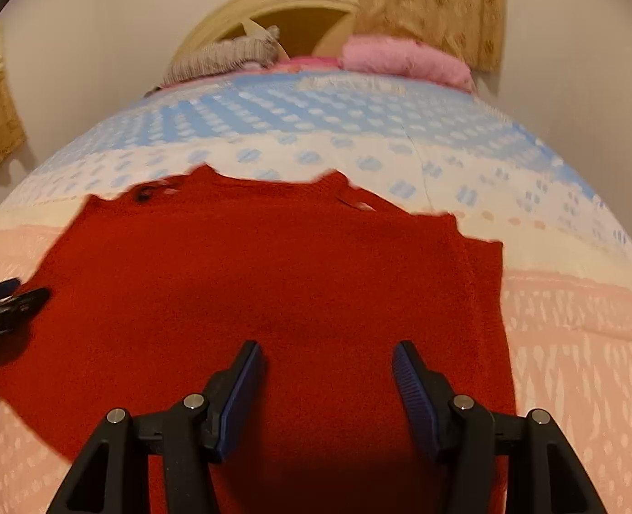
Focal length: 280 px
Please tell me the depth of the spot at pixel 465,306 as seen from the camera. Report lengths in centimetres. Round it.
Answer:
Roughly 13cm from the viewpoint.
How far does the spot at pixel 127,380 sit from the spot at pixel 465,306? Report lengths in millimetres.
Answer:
I'd say 186mm.
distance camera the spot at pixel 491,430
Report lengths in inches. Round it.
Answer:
2in or so.
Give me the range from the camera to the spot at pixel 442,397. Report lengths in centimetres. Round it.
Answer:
Looks like 7cm.
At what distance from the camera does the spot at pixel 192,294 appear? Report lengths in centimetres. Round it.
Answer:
The spot at pixel 192,294 sits about 15cm away.
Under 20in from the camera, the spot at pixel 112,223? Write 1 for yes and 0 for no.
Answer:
1
